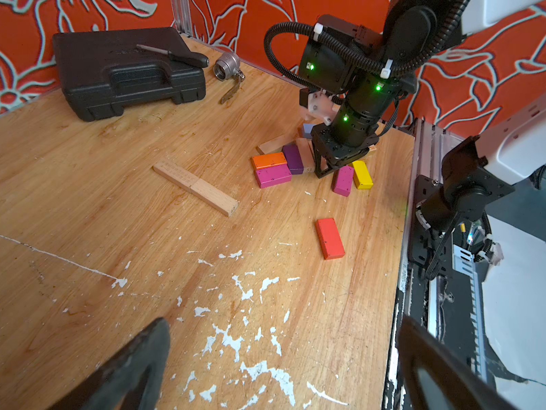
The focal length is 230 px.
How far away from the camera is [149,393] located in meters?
0.087

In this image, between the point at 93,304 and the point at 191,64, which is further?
the point at 191,64

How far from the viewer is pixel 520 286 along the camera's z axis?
37.2cm

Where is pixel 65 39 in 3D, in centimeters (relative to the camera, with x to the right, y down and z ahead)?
(-39.1, -29.4, 44.6)

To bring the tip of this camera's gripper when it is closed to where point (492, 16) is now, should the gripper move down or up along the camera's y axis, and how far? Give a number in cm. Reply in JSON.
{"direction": "up", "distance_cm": 21.2}

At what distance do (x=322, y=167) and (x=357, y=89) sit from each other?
15.5cm

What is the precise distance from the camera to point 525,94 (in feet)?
1.550

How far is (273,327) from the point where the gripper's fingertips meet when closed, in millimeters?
224

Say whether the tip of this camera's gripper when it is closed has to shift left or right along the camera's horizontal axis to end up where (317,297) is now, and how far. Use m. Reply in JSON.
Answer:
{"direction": "right", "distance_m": 0.059}

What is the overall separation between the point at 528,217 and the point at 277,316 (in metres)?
0.568

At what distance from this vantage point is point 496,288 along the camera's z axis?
1.196ft

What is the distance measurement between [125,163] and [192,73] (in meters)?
0.209

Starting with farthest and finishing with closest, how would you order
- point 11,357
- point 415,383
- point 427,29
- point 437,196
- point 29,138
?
point 29,138 → point 437,196 → point 11,357 → point 427,29 → point 415,383

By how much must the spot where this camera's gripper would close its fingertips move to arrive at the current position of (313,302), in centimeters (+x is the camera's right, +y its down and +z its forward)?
(5.2, 7.8, 22.3)

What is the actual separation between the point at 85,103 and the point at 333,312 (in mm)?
510

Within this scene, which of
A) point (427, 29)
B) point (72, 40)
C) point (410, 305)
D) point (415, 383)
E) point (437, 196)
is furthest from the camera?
point (72, 40)

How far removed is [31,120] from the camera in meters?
0.420

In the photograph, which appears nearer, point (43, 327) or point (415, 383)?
point (415, 383)

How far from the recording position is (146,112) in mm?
470

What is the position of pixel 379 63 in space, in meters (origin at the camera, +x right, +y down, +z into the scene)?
(0.119, -0.147, 0.244)

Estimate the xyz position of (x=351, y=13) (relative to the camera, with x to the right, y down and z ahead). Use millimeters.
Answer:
(187, -422, 519)

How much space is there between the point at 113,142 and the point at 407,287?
0.545m

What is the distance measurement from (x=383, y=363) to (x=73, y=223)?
0.451 meters

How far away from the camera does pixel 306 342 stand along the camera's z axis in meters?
0.294

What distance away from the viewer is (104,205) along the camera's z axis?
35.5 cm

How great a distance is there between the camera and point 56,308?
0.282 meters
